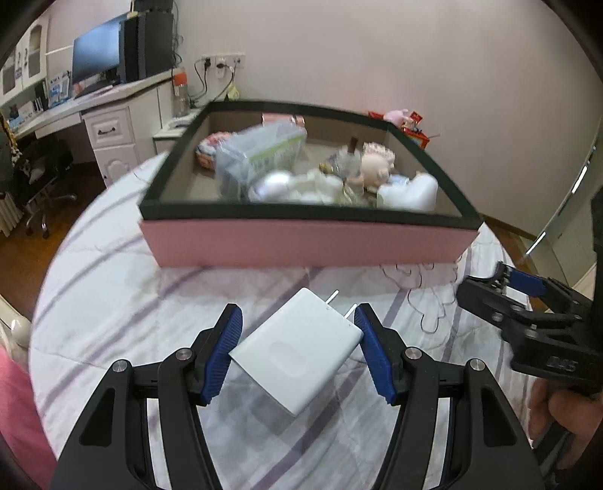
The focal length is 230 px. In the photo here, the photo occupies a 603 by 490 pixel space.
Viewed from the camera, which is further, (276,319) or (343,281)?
(343,281)

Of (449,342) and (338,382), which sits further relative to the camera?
(449,342)

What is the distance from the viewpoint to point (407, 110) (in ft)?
3.240

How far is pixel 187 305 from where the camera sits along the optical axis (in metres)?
0.139

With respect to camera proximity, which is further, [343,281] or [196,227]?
[343,281]

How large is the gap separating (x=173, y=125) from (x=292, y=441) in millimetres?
1278

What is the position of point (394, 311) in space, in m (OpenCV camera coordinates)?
(0.074, 0.048, 0.160)

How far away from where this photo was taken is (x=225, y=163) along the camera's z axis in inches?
6.60

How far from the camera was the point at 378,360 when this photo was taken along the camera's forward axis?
76 millimetres

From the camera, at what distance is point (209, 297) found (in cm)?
14.6

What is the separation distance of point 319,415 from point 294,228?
0.114 metres

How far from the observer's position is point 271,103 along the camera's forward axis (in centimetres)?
27.7

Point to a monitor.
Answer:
(98,60)

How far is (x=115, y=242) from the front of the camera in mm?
158

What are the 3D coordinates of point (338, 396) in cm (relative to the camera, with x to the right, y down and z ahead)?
(2.5, 8.8, 11.6)

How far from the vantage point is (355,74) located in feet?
3.184

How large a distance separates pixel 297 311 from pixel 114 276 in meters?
0.146

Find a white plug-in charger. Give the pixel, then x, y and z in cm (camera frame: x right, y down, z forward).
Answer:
(297, 348), at (0.1, 4.2, 9.1)

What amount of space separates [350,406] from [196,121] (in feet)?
0.989
